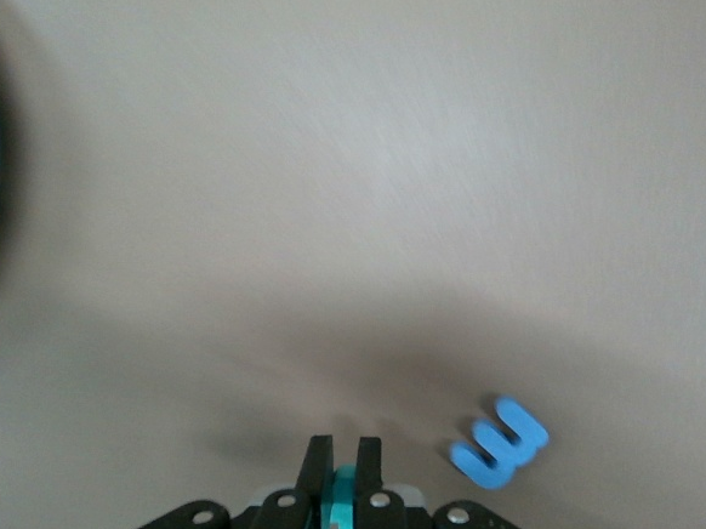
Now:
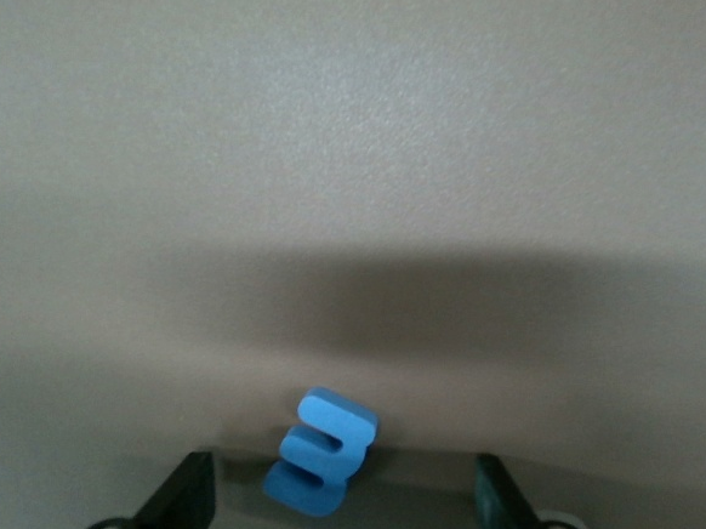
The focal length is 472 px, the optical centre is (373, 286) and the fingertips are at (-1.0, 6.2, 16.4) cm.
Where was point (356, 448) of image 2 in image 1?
[530, 447]
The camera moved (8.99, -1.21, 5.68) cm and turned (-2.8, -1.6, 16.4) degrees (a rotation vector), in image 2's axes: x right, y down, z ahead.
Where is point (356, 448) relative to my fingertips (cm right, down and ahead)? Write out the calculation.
Same point in image 1: (530, 447)
Lens distortion: small
Without the rotation = (530, 447) rotated by (2.8, 1.6, -16.4) degrees = (578, 371)
Parallax in x = 578 - 356 = 222 px
Pixels from centre = 578 - 373 = 205 px
Depth = (focal length · move right - pixels from centre · move ahead) / parallax = (472 · 8.99 - 205 · 5.68) / 222 = (4243.28 - 1164.4) / 222 = 3078.88 / 222 = 13.9 cm
Right of the camera = (x - centre x) · depth / focal length = (356 - 373) · 13.9 / 472 = -0.5 cm
Down from the camera = (y - centre y) · depth / focal length = (448 - 286) · 13.9 / 472 = 4.8 cm
Offset = (right, down, depth) - fingertips = (-0.5, 4.8, 13.9) - (-1.0, 6.2, 16.4) = (0.5, -1.4, -2.5) cm
Is that point where the fingertips would close? maybe
